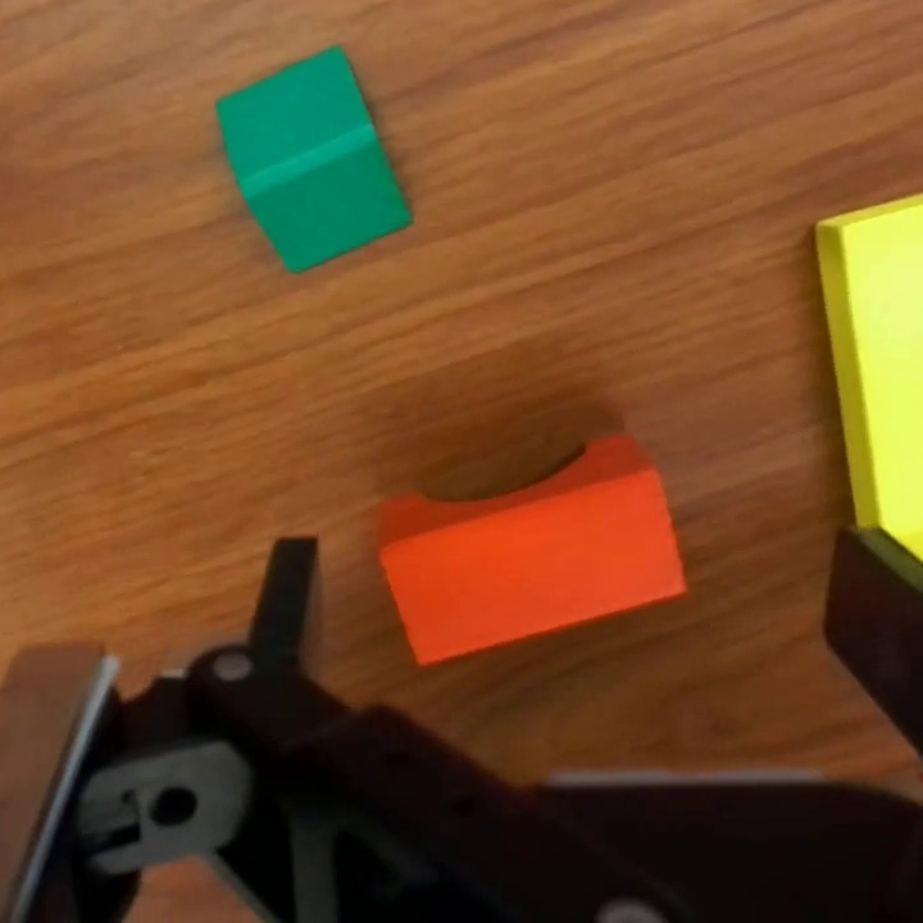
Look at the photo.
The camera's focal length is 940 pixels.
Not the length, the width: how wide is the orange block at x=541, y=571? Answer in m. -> I'd estimate 0.032 m.
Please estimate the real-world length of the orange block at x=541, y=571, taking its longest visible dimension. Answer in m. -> Around 0.061 m, longest side.
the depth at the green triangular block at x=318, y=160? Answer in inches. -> The camera is 7.3 in from the green triangular block at x=318, y=160.
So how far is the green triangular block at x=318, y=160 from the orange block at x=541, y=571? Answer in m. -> ~0.096 m
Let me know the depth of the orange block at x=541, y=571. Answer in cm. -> 20.0 cm.
